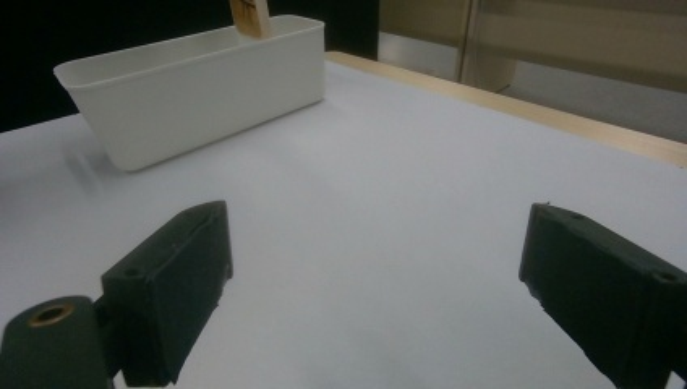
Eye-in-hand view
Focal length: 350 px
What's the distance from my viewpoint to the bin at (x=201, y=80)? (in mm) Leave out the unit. 354
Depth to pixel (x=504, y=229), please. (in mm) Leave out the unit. 267
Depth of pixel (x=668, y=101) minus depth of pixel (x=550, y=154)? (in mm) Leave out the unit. 1555
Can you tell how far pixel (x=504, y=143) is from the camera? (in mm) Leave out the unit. 366
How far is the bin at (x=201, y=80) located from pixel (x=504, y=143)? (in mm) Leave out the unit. 317
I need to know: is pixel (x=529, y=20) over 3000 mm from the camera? no
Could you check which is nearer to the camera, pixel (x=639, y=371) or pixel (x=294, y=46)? pixel (x=639, y=371)
